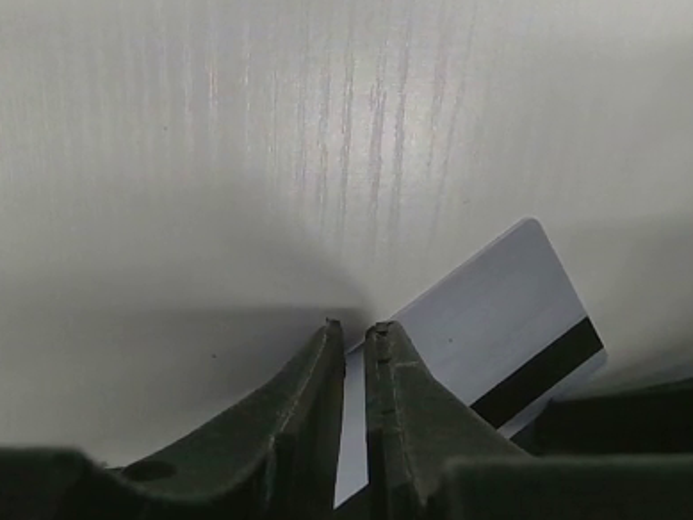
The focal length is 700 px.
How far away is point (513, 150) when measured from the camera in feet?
0.481

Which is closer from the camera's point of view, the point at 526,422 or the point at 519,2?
the point at 519,2

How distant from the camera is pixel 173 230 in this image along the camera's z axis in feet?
0.431

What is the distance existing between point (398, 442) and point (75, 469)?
0.159 feet

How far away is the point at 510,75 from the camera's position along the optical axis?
13.9 cm

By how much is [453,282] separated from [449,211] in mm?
17

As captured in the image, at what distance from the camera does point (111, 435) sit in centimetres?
14.5

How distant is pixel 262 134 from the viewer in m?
0.129

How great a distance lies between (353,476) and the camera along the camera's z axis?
17.2 cm

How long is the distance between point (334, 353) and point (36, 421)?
59mm

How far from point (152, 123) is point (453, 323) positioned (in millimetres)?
79

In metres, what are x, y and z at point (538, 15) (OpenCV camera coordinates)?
(0.038, -0.049, 0.135)

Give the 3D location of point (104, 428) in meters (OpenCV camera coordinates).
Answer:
(-0.049, 0.034, 0.144)

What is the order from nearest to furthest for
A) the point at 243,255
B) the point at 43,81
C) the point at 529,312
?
the point at 43,81, the point at 243,255, the point at 529,312

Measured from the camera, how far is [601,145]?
153 mm

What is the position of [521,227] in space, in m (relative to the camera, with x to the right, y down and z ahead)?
(0.039, -0.007, 0.155)

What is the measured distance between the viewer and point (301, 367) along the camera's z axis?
119 millimetres

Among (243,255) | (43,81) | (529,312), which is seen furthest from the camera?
(529,312)

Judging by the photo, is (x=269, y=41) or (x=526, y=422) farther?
(x=526, y=422)

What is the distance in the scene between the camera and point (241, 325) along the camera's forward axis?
144 millimetres

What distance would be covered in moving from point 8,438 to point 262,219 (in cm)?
6.5

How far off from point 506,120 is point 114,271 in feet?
0.272

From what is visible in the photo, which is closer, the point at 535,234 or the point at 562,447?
the point at 535,234
